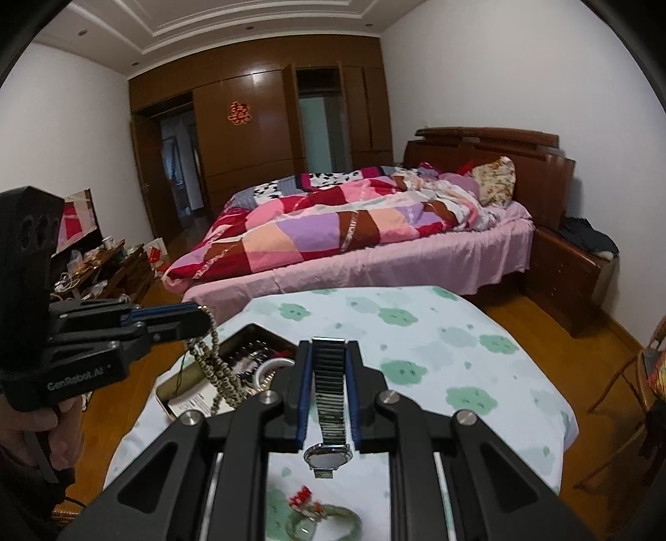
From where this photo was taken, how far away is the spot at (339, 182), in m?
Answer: 2.077 m.
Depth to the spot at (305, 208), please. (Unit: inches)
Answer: Close to 48.3 in.
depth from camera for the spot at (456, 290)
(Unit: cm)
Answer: Its depth is about 113.8 cm.
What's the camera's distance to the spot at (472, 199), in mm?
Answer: Looks like 1214 mm.
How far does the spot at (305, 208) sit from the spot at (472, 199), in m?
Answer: My estimate is 0.937 m.
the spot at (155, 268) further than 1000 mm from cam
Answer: Yes
